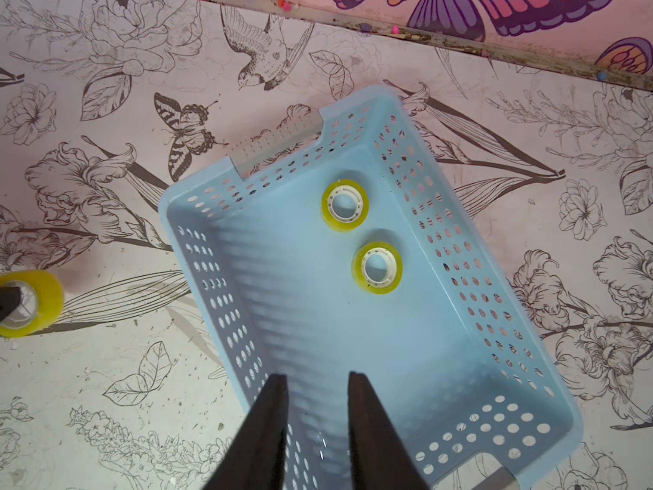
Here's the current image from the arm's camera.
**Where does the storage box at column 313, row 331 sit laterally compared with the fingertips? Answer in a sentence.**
The side-to-side move that centers the gripper on the storage box is 0.6 cm left.

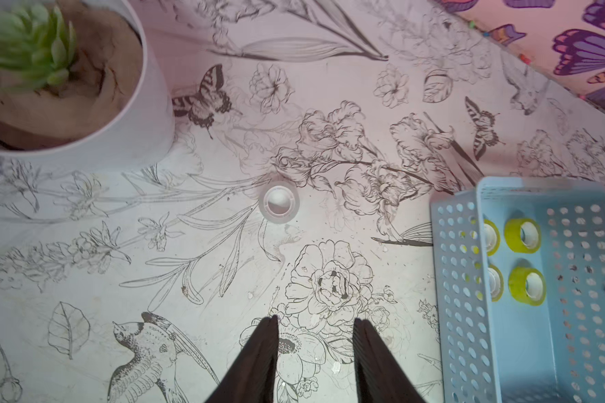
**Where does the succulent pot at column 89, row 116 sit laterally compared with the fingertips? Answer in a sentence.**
The side-to-side move that centers the gripper on the succulent pot at column 89, row 116 is 16.4 cm left.

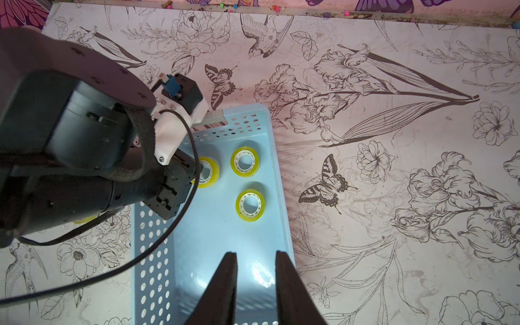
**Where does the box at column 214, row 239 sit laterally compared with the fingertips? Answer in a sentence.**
The side-to-side move that centers the gripper on the box at column 214, row 239 is 7.2 cm left.

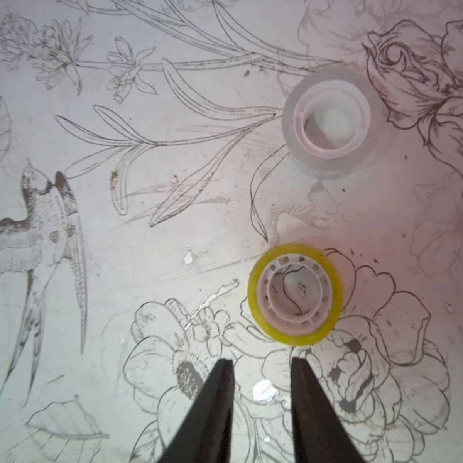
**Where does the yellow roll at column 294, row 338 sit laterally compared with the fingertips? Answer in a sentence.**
The side-to-side move that centers the gripper on the yellow roll is 1.5 cm right.

